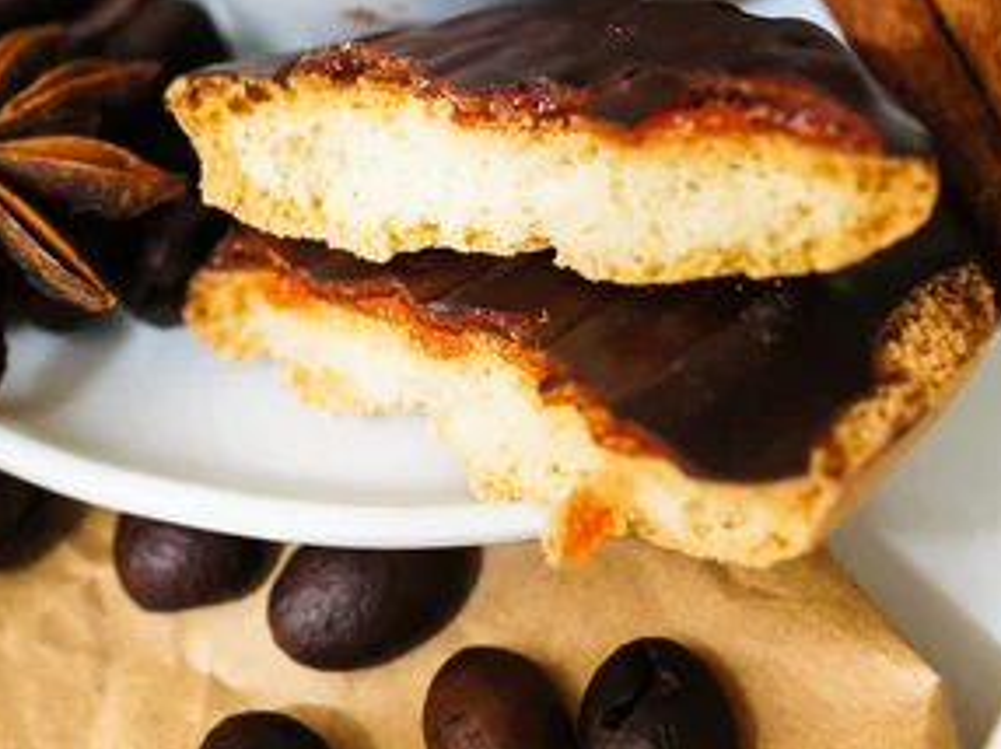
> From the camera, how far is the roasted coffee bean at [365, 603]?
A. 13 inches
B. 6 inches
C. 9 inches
C
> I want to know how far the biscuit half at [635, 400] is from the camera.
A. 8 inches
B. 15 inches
A
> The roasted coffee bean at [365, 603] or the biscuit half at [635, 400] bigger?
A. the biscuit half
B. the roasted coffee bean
A
